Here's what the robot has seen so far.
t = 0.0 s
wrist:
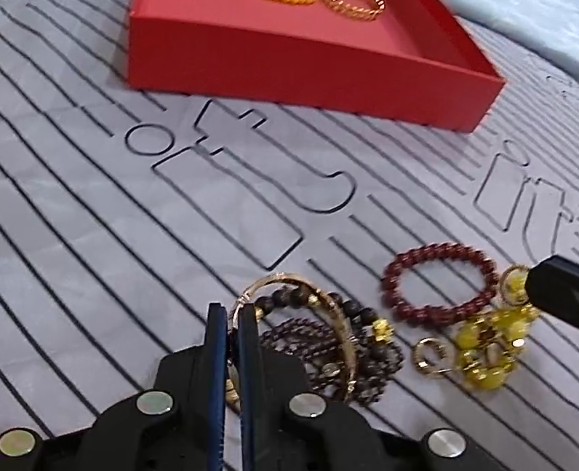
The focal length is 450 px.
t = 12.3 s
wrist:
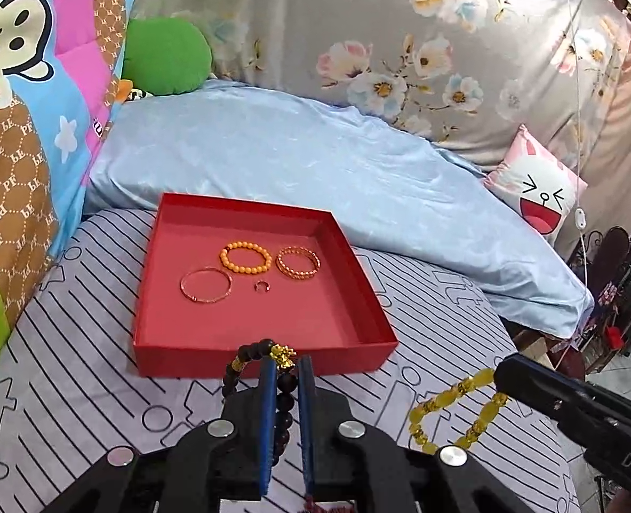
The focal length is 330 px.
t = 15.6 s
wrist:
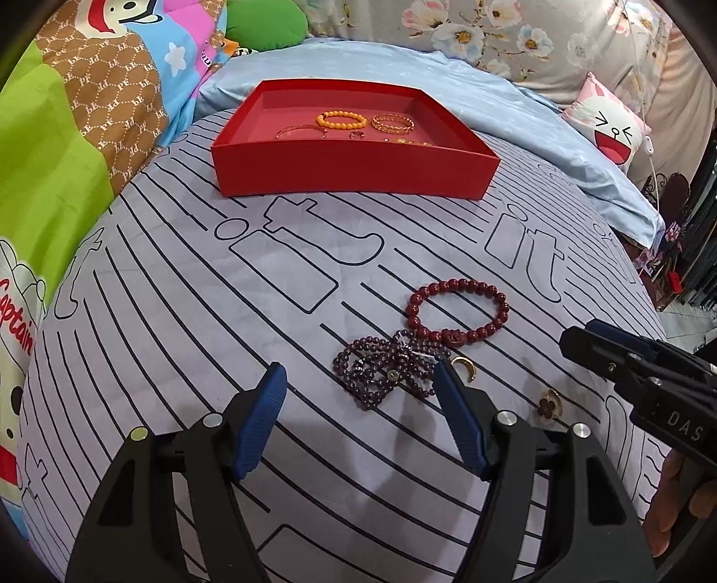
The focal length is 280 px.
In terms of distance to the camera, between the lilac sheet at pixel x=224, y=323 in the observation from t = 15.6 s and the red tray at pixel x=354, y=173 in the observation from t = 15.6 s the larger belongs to the red tray.
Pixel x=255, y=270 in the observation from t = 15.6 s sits 16 cm from the camera.
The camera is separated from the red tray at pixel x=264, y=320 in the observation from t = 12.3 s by 34 cm.
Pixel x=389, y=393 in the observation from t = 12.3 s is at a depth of 31 cm.
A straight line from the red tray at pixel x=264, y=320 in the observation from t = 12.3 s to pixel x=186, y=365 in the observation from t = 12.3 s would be 11 cm long.
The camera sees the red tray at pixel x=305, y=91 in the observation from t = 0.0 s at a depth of 25 cm.
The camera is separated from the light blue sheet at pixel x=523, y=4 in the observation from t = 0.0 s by 50 cm.
